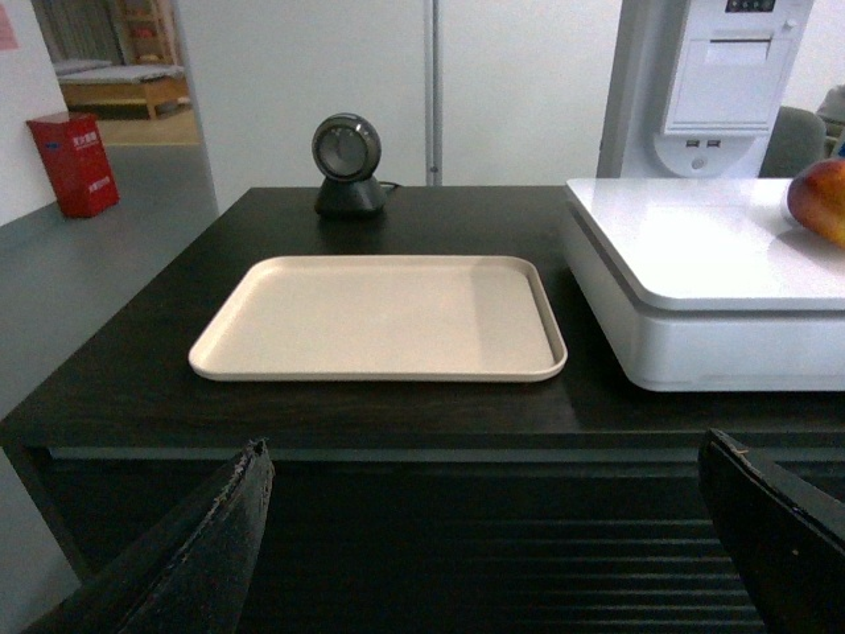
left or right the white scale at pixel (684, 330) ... Right
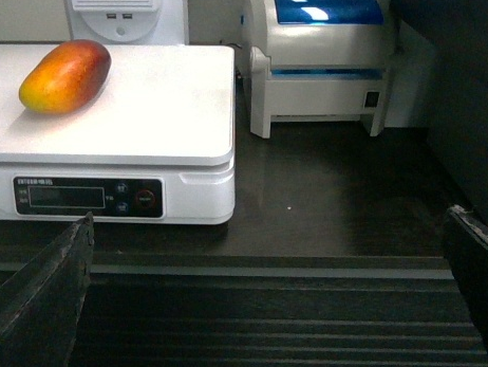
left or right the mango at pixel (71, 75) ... Left
